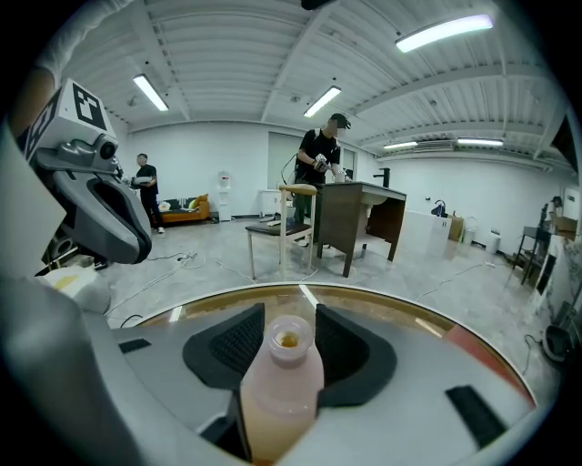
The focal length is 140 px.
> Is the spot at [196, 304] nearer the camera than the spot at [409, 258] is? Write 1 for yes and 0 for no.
1
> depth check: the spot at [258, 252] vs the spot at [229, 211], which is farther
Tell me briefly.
It's the spot at [229, 211].
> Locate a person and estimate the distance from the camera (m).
[324, 151], 1.39 m
